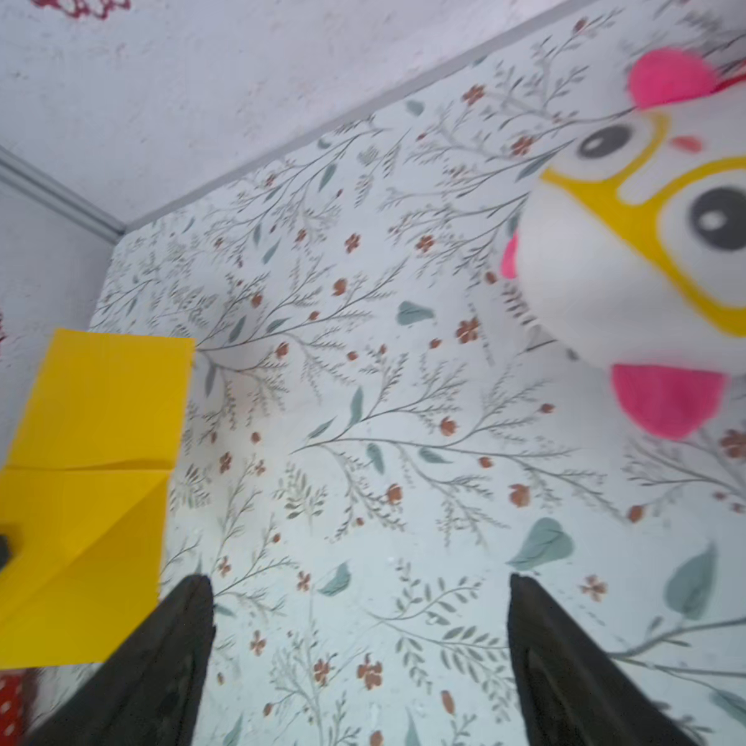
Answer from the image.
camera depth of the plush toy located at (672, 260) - 14.6 centimetres.
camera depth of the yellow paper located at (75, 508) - 25.0 centimetres.
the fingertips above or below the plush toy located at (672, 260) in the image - Below.
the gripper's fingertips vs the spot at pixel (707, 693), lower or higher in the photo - Higher.
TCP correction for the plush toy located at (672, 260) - Right: 11.1 centimetres / up: 5.2 centimetres.
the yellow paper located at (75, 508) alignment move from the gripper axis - Left: 16.9 centimetres / down: 9.8 centimetres.
